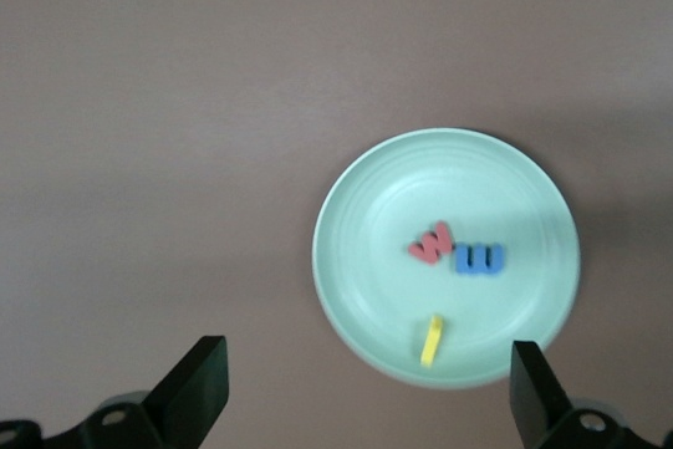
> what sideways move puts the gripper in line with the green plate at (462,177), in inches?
That's 2.2 in right.
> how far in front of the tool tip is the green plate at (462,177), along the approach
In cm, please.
The green plate at (462,177) is 21.1 cm ahead.
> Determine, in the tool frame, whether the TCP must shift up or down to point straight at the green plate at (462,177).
You'd move up.
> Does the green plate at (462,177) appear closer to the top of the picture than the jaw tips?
Yes.
